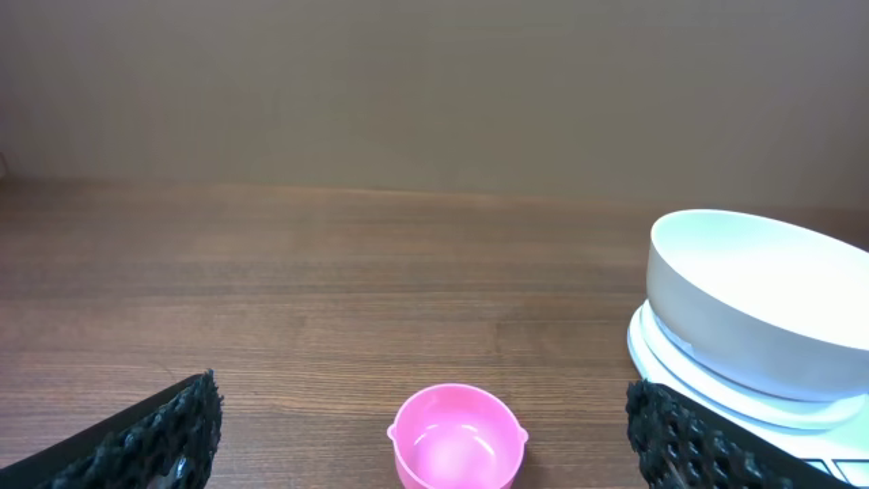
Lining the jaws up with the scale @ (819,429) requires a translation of 24.1 cm right and 15.1 cm down.
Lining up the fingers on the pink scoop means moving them 1.4 cm right and 15.7 cm down.
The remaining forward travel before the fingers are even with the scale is 12.5 cm.
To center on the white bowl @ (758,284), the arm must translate right.
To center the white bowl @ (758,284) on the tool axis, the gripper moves 27.0 cm right and 11.7 cm down.
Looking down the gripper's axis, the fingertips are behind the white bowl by 24.3 cm.
